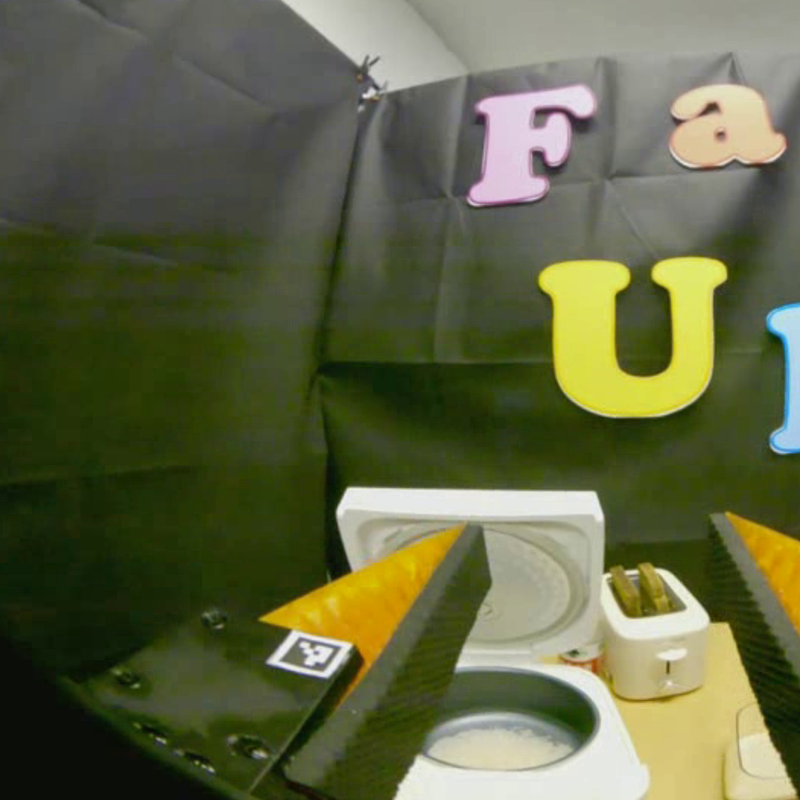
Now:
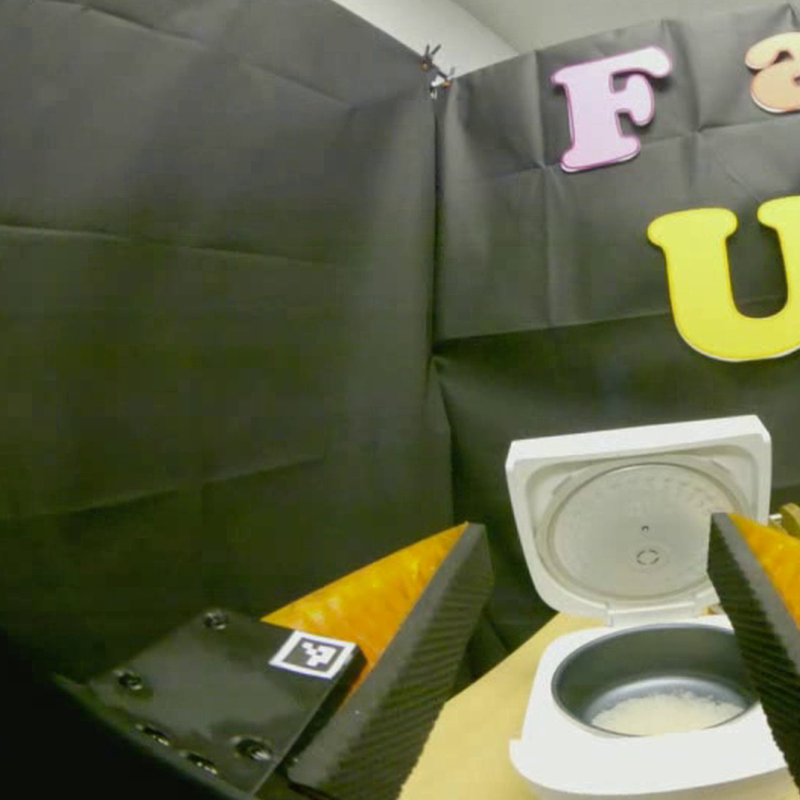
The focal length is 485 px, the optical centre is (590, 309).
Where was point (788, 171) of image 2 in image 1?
[692, 229]
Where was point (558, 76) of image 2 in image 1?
[483, 106]
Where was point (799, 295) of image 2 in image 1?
[683, 358]
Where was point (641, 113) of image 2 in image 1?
[555, 153]
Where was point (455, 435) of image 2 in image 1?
[331, 458]
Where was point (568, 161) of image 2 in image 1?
[474, 196]
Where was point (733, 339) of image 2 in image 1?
[611, 395]
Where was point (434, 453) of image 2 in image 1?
[308, 474]
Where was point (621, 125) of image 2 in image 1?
[533, 164]
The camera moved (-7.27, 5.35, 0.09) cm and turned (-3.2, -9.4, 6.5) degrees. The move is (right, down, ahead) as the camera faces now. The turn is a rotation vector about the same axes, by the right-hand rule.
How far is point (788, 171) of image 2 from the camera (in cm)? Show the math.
Same point in image 1: (692, 229)
Lens distortion: too large to triangulate
Depth ≈ 91.0 cm
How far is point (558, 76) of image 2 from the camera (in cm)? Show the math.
Same point in image 1: (483, 106)
Lens distortion: too large to triangulate
Depth ≈ 112.4 cm
